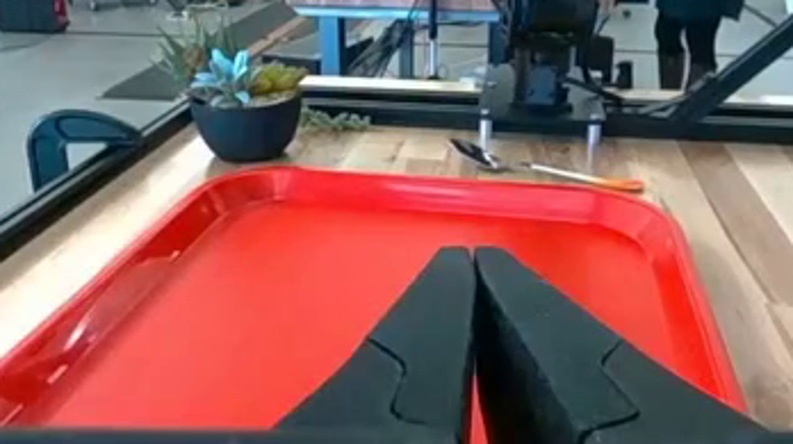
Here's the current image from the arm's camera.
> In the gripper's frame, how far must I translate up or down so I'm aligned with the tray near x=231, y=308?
Down: 184 mm
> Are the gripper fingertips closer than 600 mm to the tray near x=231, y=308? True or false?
True
